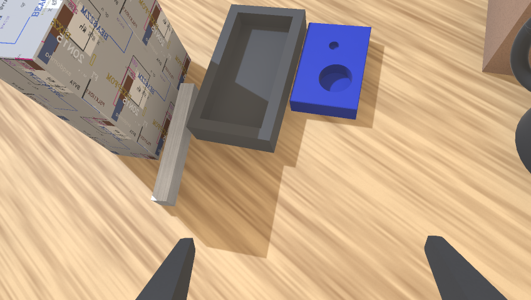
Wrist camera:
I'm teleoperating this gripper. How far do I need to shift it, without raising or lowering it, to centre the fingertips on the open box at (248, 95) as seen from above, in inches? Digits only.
6
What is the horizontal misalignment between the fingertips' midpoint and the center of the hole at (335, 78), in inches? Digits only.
6
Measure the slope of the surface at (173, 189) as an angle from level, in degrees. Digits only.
90
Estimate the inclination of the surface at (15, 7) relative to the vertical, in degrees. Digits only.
90
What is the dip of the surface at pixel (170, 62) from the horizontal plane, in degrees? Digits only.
90
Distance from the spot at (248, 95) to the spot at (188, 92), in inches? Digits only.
2
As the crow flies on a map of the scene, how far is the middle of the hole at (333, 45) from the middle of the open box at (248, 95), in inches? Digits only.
3
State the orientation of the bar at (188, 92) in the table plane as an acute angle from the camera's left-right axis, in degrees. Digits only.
83
